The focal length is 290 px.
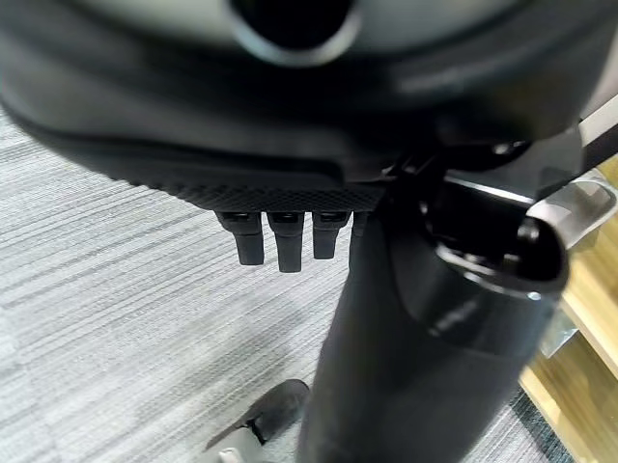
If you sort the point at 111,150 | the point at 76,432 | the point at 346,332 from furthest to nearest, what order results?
the point at 76,432 > the point at 346,332 > the point at 111,150

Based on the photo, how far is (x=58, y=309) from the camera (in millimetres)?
488

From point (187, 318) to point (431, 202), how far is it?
1.802 ft

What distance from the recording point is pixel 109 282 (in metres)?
0.51

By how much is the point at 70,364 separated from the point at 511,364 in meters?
0.63

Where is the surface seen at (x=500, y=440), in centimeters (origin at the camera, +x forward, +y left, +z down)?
(58.8, -35.8, 39.5)

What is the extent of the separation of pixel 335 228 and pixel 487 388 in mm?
79

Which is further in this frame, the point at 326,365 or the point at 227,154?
the point at 326,365

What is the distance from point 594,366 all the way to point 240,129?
0.77 meters

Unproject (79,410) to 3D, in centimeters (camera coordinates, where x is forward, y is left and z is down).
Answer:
(46.0, 38.2, 26.3)

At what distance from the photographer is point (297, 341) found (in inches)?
21.86

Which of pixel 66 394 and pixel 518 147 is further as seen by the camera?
pixel 66 394

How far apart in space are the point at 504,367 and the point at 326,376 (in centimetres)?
4.9

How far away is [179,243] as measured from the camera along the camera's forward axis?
554mm

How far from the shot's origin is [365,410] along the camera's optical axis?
0.08 m

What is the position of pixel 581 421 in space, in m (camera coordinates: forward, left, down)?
(0.534, -0.479, 0.327)

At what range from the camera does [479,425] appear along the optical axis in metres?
0.07

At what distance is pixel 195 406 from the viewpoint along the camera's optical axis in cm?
49.4

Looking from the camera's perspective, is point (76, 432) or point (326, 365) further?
point (76, 432)

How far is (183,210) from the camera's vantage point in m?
0.57

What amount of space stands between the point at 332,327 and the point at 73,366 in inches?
22.92

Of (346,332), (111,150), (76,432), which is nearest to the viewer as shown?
(111,150)

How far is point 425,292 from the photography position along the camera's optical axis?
0.06 metres
